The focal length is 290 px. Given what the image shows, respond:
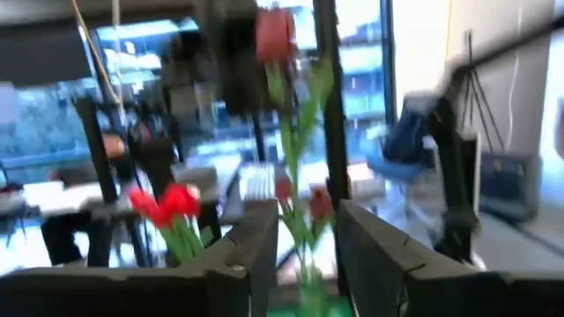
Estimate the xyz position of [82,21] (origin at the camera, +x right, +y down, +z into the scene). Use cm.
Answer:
(-191.3, -132.2, 266.7)

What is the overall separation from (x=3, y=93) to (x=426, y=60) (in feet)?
13.38

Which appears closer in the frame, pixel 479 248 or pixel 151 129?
pixel 151 129

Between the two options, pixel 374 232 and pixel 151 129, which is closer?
pixel 374 232

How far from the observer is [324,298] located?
557 mm

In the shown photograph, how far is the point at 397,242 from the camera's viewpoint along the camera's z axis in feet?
0.23

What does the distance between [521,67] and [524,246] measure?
1660 mm

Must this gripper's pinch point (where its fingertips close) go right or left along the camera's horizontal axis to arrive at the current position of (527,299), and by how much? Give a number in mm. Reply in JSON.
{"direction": "right", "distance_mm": 20}

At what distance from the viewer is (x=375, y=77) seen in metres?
3.43

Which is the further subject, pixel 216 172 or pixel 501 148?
pixel 501 148

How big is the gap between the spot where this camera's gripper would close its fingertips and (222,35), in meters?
0.23

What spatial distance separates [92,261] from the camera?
2.28 meters

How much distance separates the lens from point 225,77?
0.27 metres

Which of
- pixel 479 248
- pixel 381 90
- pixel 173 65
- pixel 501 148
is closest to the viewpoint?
pixel 173 65

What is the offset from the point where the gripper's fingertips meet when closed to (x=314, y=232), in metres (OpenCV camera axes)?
(0.038, 0.098, 0.362)

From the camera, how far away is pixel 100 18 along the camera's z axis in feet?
8.81

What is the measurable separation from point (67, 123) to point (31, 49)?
75.2cm

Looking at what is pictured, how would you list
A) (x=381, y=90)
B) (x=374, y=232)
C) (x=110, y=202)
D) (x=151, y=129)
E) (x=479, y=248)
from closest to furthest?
(x=374, y=232), (x=151, y=129), (x=110, y=202), (x=479, y=248), (x=381, y=90)

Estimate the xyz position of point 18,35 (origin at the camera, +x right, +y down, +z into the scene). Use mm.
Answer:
(-2552, -1207, 2720)

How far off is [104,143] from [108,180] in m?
0.13

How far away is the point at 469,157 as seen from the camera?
67.06 inches

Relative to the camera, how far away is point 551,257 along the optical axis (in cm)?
195.4

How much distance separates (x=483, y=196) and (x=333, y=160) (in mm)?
2707

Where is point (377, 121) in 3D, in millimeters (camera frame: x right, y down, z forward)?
(1154, -490, 3543)

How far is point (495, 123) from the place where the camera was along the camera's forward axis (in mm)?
2911

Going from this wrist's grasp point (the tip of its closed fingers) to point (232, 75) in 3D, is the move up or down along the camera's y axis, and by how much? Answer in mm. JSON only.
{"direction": "up", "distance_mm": 101}

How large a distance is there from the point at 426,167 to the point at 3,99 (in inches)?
150.93
